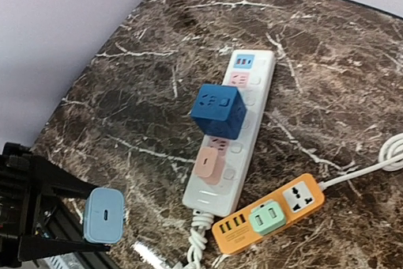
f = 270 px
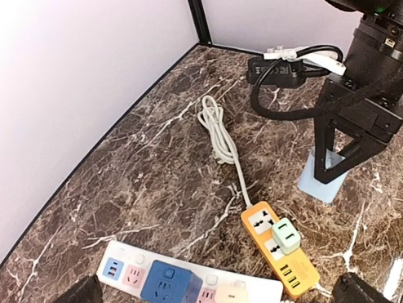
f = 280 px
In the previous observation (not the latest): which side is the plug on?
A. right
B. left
A. right
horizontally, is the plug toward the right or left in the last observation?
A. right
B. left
A. right
